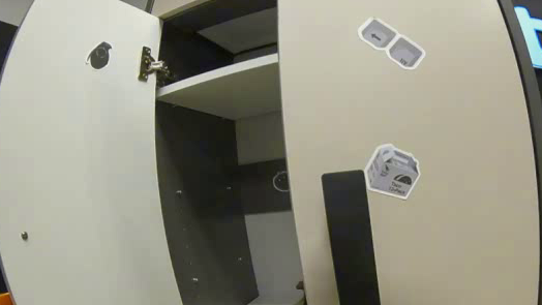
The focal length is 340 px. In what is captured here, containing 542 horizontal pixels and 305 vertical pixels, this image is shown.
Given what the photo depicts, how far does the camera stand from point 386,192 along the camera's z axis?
0.988 feet

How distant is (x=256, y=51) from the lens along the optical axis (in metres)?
0.717

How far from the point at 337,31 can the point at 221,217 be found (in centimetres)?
44.3

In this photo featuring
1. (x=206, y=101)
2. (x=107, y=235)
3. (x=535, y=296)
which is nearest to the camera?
(x=535, y=296)

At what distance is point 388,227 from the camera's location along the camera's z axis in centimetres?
29.7

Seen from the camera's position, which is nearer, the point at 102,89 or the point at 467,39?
the point at 467,39

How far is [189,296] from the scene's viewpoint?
1.575 ft

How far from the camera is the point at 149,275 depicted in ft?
1.308

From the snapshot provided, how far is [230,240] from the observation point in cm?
64.2

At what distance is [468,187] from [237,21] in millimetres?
487

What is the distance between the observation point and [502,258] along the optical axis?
264 millimetres

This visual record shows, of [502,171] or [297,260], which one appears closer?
[502,171]

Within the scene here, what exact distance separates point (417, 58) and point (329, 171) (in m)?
0.163

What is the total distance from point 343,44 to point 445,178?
189mm

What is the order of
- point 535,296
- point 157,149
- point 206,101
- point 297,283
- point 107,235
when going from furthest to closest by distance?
point 297,283 → point 206,101 → point 157,149 → point 107,235 → point 535,296

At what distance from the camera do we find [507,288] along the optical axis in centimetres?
25.7

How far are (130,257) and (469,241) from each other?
397mm

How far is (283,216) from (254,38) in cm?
42.3

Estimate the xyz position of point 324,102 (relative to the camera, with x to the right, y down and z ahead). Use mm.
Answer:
(51, -56, 325)

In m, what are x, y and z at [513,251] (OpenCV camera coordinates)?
(0.248, 0.112, 0.262)

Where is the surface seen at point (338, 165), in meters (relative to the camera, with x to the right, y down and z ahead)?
(0.065, 0.014, 0.313)

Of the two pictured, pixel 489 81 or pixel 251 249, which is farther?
pixel 251 249

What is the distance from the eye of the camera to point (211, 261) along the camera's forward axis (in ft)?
1.857
